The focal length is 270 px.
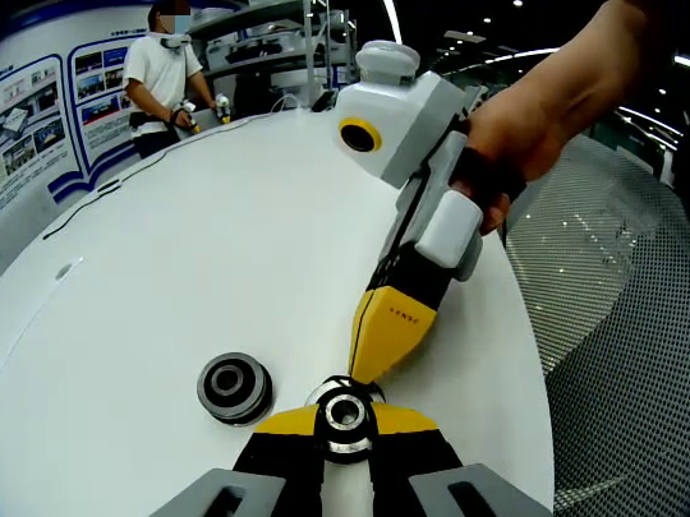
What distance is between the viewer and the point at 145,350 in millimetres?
160

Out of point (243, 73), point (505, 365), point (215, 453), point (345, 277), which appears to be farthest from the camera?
point (243, 73)

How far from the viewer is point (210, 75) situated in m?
1.883

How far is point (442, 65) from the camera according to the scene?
3954 mm

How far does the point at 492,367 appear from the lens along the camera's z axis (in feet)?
0.486

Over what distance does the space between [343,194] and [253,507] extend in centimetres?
34.5

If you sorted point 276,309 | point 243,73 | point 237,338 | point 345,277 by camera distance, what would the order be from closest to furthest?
point 237,338 → point 276,309 → point 345,277 → point 243,73

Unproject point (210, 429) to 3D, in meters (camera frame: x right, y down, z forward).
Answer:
(-0.078, 0.097, 0.119)

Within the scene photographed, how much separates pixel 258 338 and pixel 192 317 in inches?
2.58

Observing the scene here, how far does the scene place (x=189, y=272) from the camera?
0.235 metres

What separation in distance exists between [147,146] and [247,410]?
1498 mm

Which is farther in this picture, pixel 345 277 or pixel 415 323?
pixel 345 277

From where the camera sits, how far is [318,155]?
520mm

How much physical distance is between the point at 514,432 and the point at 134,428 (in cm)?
23.7

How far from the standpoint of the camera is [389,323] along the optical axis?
118 mm

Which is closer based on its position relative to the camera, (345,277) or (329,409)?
(329,409)

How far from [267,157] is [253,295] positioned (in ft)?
1.370

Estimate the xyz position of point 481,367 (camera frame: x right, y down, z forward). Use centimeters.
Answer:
(8.9, 6.8, 14.9)

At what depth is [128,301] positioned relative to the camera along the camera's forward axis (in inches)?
7.95

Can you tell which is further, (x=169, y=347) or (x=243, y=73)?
(x=243, y=73)

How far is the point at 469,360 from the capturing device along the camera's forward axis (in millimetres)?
154

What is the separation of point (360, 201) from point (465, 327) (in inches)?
8.33

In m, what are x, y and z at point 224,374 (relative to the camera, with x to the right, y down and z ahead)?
(-0.067, 0.063, 0.129)
